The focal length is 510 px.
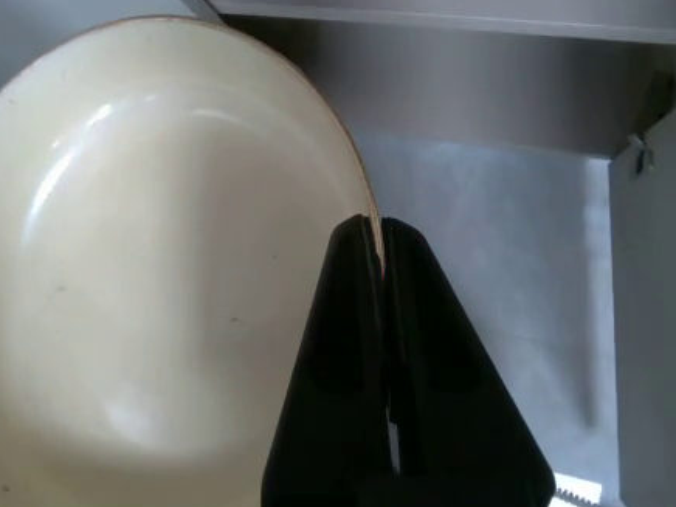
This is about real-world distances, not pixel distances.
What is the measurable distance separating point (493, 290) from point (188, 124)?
2.142ft

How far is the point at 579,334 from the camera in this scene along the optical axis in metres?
0.71

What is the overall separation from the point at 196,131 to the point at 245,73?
0.088 feet

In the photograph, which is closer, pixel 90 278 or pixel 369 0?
pixel 90 278

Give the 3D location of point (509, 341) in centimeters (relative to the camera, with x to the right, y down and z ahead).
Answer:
(24.6, 12.7, 73.2)

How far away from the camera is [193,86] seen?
0.15m

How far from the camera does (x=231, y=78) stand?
145 mm

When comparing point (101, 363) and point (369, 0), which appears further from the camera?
point (369, 0)

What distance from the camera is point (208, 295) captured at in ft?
0.51

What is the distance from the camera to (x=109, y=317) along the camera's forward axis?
0.16 metres

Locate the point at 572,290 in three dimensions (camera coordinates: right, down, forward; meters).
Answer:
(0.332, 0.053, 0.718)

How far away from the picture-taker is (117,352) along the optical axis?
161mm

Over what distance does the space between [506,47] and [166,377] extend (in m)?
0.59

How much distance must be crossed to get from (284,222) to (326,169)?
21mm

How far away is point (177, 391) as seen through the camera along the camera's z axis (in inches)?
6.14

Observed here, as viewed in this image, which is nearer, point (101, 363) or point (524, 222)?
point (101, 363)

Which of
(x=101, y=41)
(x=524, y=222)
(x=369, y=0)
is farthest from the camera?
(x=524, y=222)

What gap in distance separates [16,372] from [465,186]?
0.69m

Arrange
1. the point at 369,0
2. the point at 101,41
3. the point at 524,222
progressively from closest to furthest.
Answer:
the point at 101,41
the point at 369,0
the point at 524,222

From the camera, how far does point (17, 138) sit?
156 millimetres

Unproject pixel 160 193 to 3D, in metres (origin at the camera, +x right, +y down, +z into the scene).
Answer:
(-0.056, -0.019, 0.161)

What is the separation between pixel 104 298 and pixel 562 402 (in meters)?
0.70

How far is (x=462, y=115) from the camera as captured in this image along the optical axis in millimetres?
618
